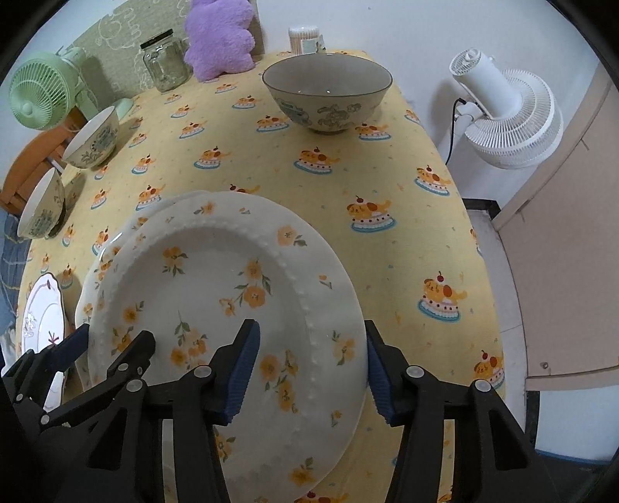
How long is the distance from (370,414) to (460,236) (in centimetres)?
16.1

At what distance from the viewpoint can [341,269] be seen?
11.2 cm

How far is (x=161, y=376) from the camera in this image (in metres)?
0.134

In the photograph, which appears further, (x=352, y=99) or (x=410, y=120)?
(x=410, y=120)

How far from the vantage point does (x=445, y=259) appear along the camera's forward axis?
170 mm

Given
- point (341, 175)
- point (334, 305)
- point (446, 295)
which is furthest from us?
point (341, 175)

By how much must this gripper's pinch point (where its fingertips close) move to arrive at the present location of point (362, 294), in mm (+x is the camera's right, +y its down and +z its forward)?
(37, -16, 35)

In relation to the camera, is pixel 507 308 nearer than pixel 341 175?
No

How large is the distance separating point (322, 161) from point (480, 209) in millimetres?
1213

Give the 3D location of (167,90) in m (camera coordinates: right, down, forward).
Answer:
(-0.294, -0.367, 0.333)

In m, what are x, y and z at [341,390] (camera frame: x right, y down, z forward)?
(0.015, 0.054, 0.093)

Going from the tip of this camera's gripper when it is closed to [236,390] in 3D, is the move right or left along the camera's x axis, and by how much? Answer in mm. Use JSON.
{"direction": "left", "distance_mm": 27}

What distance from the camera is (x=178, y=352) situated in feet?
0.462

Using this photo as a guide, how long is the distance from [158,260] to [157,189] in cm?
12.7

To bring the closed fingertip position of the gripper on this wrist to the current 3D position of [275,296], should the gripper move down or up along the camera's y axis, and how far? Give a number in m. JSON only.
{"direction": "up", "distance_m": 0.018}

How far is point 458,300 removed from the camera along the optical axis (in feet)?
0.514

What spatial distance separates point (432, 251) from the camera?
0.173 metres

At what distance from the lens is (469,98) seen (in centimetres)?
32.0

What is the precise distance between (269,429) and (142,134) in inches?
16.74

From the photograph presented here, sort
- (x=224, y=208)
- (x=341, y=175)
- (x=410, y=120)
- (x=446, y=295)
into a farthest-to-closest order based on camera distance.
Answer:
1. (x=410, y=120)
2. (x=341, y=175)
3. (x=446, y=295)
4. (x=224, y=208)

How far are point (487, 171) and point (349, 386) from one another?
107.5cm

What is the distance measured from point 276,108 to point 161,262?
23.5cm

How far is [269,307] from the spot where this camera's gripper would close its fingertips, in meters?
0.027

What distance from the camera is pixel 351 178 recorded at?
203 millimetres

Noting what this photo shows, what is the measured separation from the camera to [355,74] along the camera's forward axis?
0.645 ft

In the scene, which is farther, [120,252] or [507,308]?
[507,308]

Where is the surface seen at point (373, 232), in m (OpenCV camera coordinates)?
(0.052, -0.026, 0.181)
